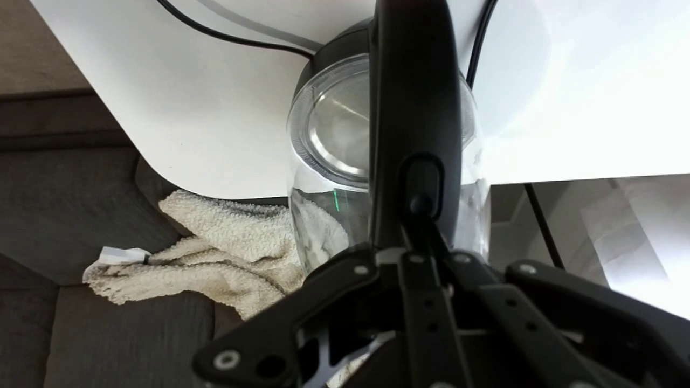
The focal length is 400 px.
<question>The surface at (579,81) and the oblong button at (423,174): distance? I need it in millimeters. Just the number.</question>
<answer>294</answer>
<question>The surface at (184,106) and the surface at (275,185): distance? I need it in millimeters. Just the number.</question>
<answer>140</answer>
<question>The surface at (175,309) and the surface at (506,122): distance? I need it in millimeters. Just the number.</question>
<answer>1219</answer>
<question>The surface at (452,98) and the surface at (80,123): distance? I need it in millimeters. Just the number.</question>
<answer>1250</answer>
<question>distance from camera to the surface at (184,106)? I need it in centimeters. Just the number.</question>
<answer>39</answer>
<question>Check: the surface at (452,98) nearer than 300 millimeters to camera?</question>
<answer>yes</answer>
